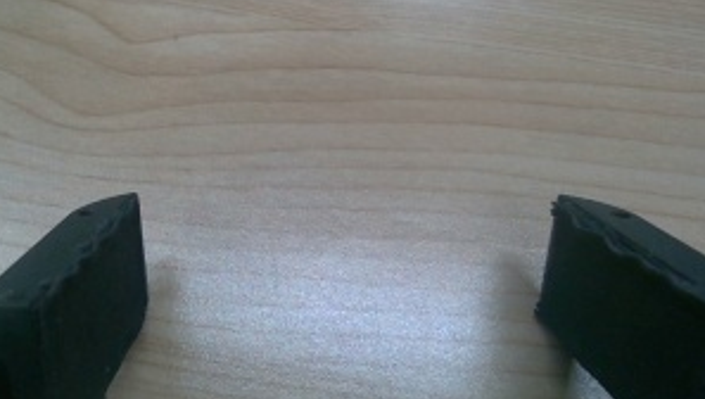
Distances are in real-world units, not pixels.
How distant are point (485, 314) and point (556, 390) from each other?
0.018m

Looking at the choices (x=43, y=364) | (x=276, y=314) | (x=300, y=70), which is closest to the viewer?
(x=43, y=364)

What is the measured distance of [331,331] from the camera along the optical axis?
10.2 cm

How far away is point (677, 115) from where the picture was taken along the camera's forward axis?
0.136 meters

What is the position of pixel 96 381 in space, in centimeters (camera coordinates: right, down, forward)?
(-3.7, 2.6, 7.0)

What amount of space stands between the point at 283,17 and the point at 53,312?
0.104m

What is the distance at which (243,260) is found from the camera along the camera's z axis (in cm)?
10.7

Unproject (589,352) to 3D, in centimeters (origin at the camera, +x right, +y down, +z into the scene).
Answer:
(3.5, 2.3, 8.1)

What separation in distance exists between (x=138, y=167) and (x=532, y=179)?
91 mm

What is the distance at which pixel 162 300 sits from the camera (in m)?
0.101

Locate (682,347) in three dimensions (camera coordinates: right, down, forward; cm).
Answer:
(3.9, 1.8, 6.5)

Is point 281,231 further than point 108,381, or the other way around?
point 281,231

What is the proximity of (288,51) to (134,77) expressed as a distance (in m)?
0.040

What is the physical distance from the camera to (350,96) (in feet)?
0.425

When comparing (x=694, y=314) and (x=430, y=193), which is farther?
(x=430, y=193)

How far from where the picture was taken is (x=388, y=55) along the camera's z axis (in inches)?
5.39

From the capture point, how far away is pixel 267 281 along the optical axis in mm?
105

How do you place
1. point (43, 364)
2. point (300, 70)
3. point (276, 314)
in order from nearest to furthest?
point (43, 364), point (276, 314), point (300, 70)

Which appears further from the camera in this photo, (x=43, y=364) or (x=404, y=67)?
(x=404, y=67)

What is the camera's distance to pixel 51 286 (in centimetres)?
6.0

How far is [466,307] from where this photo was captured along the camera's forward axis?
10.7cm
